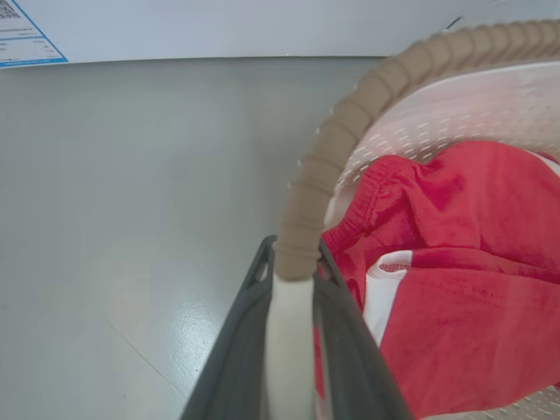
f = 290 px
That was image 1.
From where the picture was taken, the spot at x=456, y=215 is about 133 mm away.
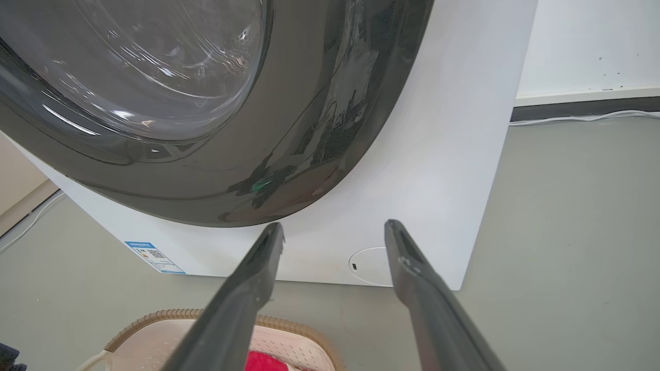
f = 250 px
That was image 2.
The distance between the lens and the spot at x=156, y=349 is 326 mm.
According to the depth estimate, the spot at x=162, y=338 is 319 mm from the camera.
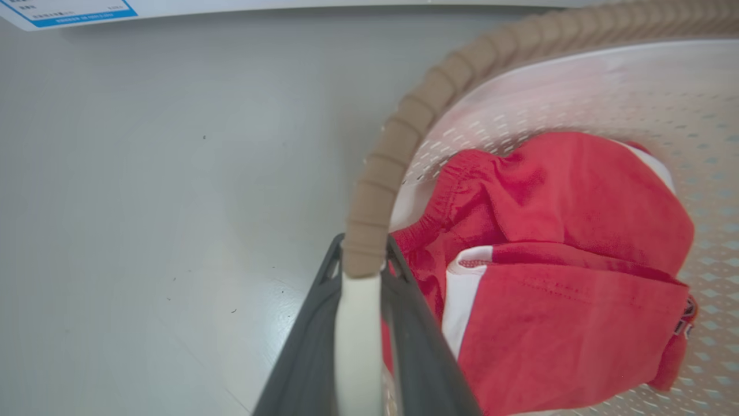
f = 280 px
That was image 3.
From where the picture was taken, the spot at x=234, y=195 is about 181 mm away.
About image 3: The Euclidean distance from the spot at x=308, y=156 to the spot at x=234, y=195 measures 54 mm.
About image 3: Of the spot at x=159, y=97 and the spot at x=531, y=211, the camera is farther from the spot at x=159, y=97.
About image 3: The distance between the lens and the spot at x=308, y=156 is 184 mm.
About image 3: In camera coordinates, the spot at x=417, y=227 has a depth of 150 mm.
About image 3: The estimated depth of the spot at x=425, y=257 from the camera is 142 mm.
